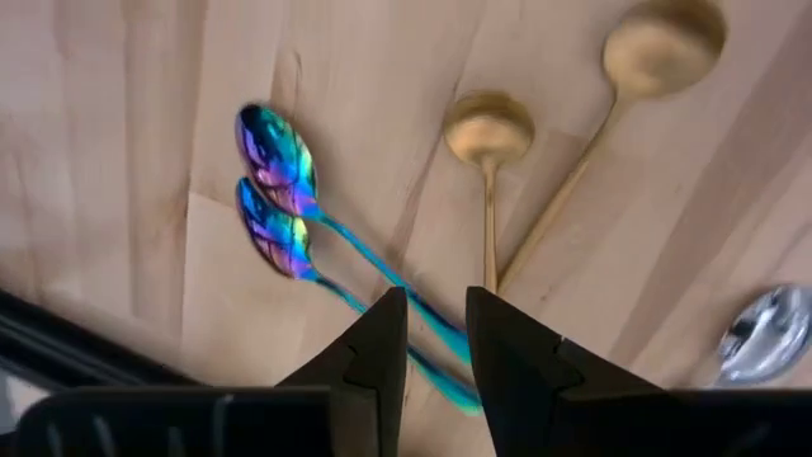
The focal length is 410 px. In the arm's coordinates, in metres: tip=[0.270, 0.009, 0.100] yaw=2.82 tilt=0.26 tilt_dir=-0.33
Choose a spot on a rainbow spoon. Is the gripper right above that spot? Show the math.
Rainbow spoon: pixel (274, 151)
Going straight down, the gripper lands at: (478, 195)
Offset right in the picture ≈ -0.105 m
Offset up in the picture ≈ 0.019 m
Picture right, in the arm's axes = (cos(yaw), sin(yaw)) = (cos(2.82), sin(2.82)) = (-0.949, 0.316)
Picture up, in the arm's axes = (-sin(yaw), cos(yaw)) = (-0.316, -0.949)
Move = offset right × picture right + offset up × picture up = -0.105 × (-0.949, 0.316) + 0.019 × (-0.316, -0.949) = (0.094, -0.051) m
Target = tip + move = (0.270, 0.009) + (0.094, -0.051) = (0.364, -0.042) m
Distance to move = √(0.094² + (-0.051)²) = 0.107 m
Lined up (within 0.02 m)? 0.107 ≥ 0.02, so no
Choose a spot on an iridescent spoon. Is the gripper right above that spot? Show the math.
Iridescent spoon: pixel (277, 230)
Going straight down, the gripper lands at: (478, 195)
Offset right in the picture ≈ -0.108 m
Offset up in the picture ≈ -0.024 m
Picture right, in the arm's axes = (cos(yaw), sin(yaw)) = (cos(2.82), sin(2.82)) = (-0.949, 0.316)
Picture up, in the arm's axes = (-sin(yaw), cos(yaw)) = (-0.316, -0.949)
Move = offset right × picture right + offset up × picture up = -0.108 × (-0.949, 0.316) + (-0.024) × (-0.316, -0.949) = (0.110, -0.011) m
Target = tip + move = (0.270, 0.009) + (0.110, -0.011) = (0.380, -0.002) m
Distance to move = √(0.110² + (-0.011)²) = 0.111 m
Lined up (within 0.02 m)? 0.111 ≥ 0.02, so no
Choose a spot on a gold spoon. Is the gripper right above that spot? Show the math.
Gold spoon: pixel (664, 45)
Going straight down, the gripper lands at: (478, 195)
Offset right in the picture ≈ 0.065 m
Offset up in the picture ≈ 0.067 m
Picture right, in the arm's axes = (cos(yaw), sin(yaw)) = (cos(2.82), sin(2.82)) = (-0.949, 0.316)
Picture up, in the arm's axes = (-sin(yaw), cos(yaw)) = (-0.316, -0.949)
Move = offset right × picture right + offset up × picture up = 0.065 × (-0.949, 0.316) + 0.067 × (-0.316, -0.949) = (-0.083, -0.043) m
Target = tip + move = (0.270, 0.009) + (-0.083, -0.043) = (0.187, -0.034) m
Distance to move = √((-0.083)² + (-0.043)²) = 0.093 m
Lined up (within 0.02 m)? 0.093 ≥ 0.02, so no
